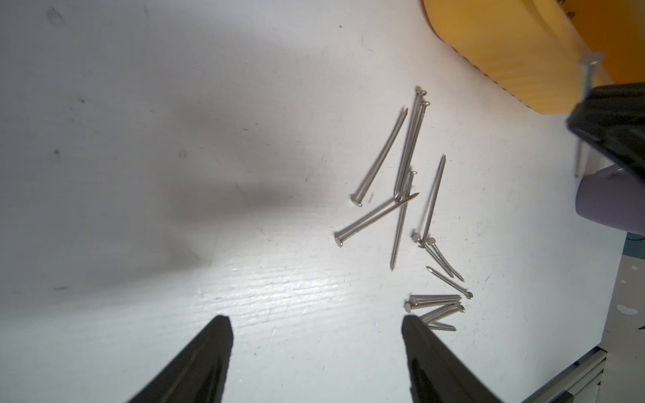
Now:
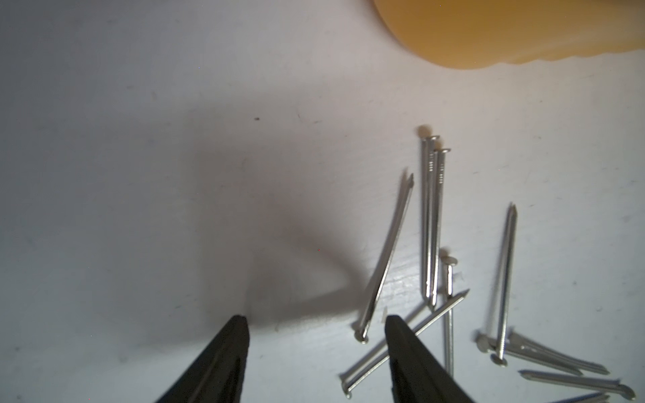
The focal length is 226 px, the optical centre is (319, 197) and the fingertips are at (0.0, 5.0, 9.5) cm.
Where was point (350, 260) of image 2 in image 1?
[363, 149]
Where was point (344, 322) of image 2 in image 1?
[346, 192]
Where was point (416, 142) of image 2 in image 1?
[413, 93]
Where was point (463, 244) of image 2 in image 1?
[419, 167]
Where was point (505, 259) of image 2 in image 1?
[435, 188]
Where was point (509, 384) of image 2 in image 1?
[420, 272]
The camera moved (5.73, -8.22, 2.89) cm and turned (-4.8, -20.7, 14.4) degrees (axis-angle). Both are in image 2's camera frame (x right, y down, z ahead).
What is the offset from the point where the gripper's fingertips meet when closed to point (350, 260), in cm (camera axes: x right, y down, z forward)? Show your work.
Match in image 1: (363, 149)
Lens distortion: small
Without the rotation = (363, 149) rotated by (4.8, 20.7, -14.4) degrees = (441, 98)
Shift in y = 98 - 260 = -162 px
Pixels from centre = 98 - 197 = -99 px
Depth = (focal length * move down - pixels from centre * move ahead) / shift = (226 * (-8.22) - (-99) * 2.89) / (-162) = (-1857.72 - (-286.11)) / (-162) = -1571.61 / (-162) = 9.7 cm
Right of the camera: about 1.3 cm
Down from the camera: about 2.5 cm
From the fingertips = (right, down, depth) - fingertips = (1.3, 2.5, 9.7) - (0.0, 5.0, 9.5) = (1.3, -2.5, 0.2) cm
Between the fingers? no
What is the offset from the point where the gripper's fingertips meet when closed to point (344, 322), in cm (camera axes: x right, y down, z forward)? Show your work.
Match in image 1: (346, 192)
Lens distortion: small
Without the rotation = (346, 192) rotated by (4.8, 20.7, -14.4) degrees = (431, 153)
Shift in y = 153 - 322 = -169 px
Pixels from centre = 153 - 197 = -44 px
Depth = (focal length * move down - pixels from centre * move ahead) / shift = (226 * (-8.22) - (-44) * 2.89) / (-169) = (-1857.72 - (-127.16)) / (-169) = -1730.56 / (-169) = 10.2 cm
Right of the camera: about 1.1 cm
Down from the camera: about 5.3 cm
From the fingertips = (right, down, depth) - fingertips = (1.1, 5.3, 10.2) - (0.0, 5.0, 9.5) = (1.1, 0.3, 0.7) cm
Between the fingers? maybe
